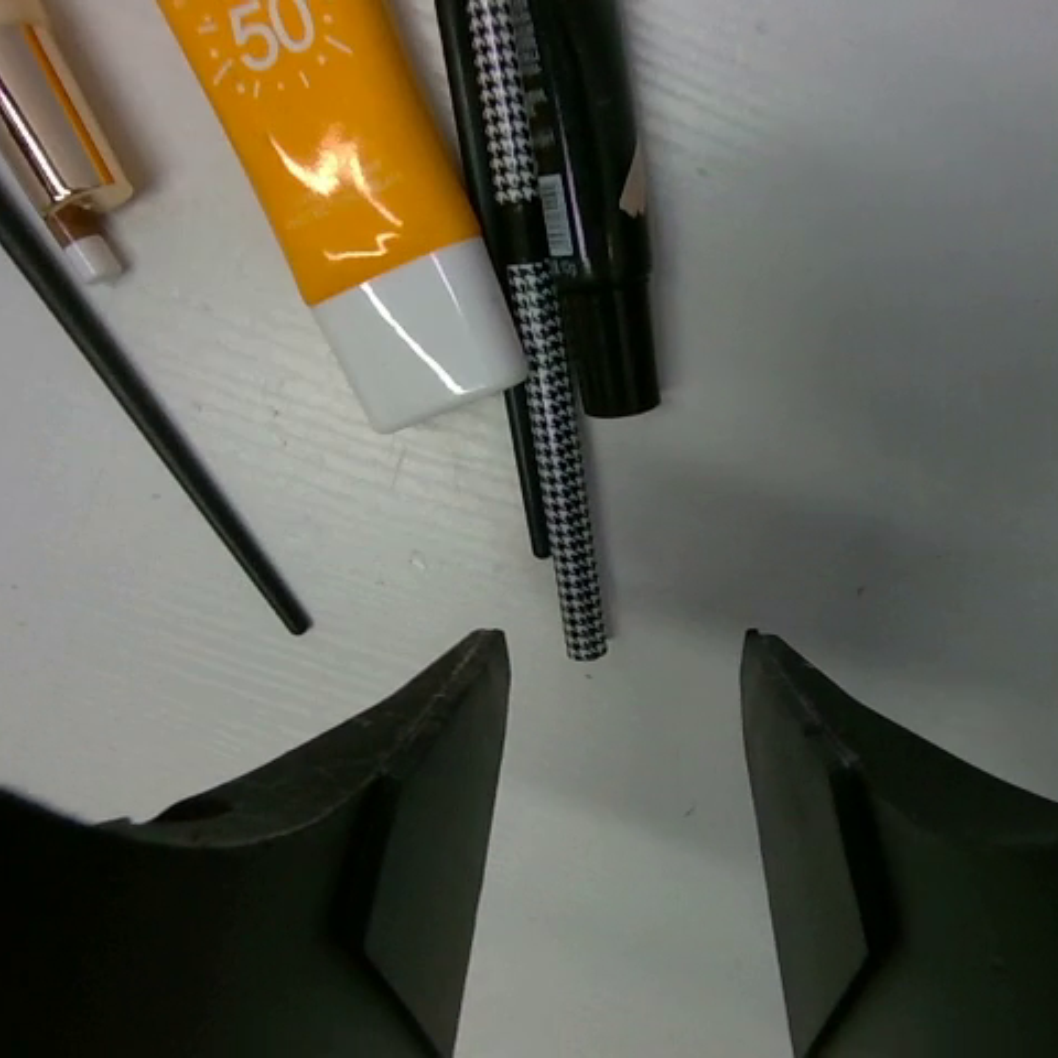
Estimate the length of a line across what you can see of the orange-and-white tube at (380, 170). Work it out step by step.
Real span ≈ 3.3 cm
Opposite edges: (269, 226), (441, 141)
Apparent span = sqrt((441 - 269)^2 + (226 - 141)^2) = 192 px
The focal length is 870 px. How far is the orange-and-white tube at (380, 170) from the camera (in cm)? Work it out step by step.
Depth = focal length * real span / apparent span = 870 * 3.3 / 192 = 15.0 cm
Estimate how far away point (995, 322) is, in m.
0.162
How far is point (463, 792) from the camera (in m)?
0.112
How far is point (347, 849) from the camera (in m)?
0.068
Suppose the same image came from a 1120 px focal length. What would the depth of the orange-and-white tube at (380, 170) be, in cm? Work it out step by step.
Depth = focal length * real span / apparent span = 1120 * 3.3 / 192 = 19.2 cm
